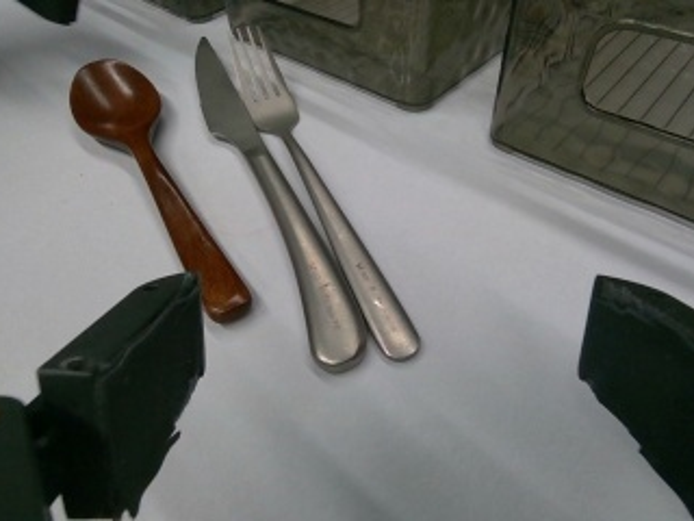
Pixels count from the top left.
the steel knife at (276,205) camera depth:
0.187 m.
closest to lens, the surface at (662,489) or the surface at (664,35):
The surface at (662,489).
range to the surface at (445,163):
0.199 m.
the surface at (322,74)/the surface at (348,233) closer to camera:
The surface at (348,233).
